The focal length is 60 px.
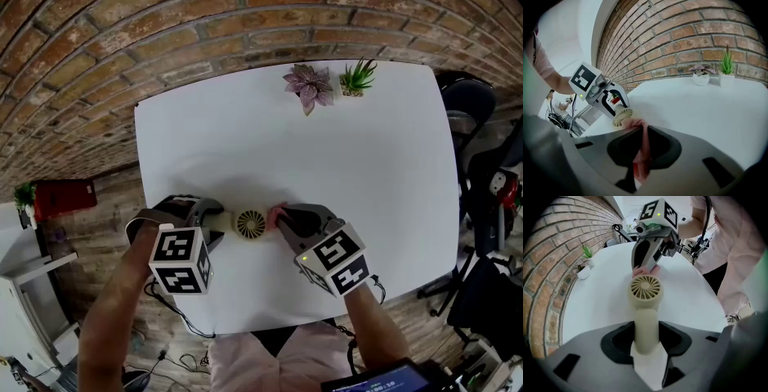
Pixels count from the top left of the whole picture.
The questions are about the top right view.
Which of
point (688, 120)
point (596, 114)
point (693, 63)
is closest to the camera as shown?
point (688, 120)

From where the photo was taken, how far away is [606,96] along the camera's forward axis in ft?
0.53

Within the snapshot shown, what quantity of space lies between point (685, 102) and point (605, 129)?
0.27m

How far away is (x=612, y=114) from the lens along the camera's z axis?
164mm

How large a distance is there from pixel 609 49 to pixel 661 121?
0.83 m

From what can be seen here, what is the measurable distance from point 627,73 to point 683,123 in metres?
0.59

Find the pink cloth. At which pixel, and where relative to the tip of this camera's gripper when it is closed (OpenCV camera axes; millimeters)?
[643, 145], offset (3, 37, -19)

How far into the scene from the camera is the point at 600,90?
147mm

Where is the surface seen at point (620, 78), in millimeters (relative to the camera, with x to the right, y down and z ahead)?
(-330, -240, 704)

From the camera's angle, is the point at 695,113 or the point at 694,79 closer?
the point at 695,113

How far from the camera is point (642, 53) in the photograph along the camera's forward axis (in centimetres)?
32.0

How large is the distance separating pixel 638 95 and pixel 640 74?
23.9cm

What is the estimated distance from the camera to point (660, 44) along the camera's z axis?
0.23 metres

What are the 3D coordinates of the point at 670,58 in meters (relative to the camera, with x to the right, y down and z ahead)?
(0.129, -0.198, 0.247)

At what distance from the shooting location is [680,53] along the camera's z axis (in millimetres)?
205

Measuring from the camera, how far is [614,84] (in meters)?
0.17

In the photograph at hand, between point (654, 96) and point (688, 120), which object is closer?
point (688, 120)

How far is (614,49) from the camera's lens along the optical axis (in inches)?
17.19
